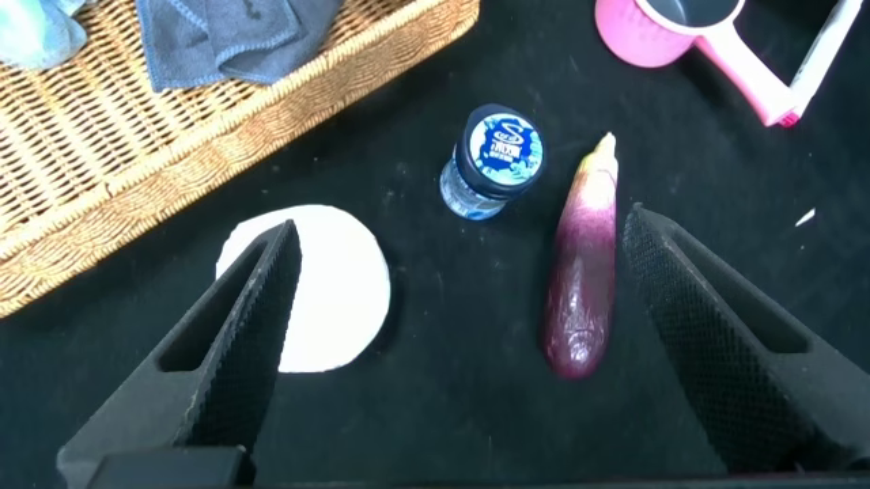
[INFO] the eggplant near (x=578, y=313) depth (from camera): 0.264 m
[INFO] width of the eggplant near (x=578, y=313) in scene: 0.035 m
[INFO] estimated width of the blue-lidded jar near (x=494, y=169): 0.044 m
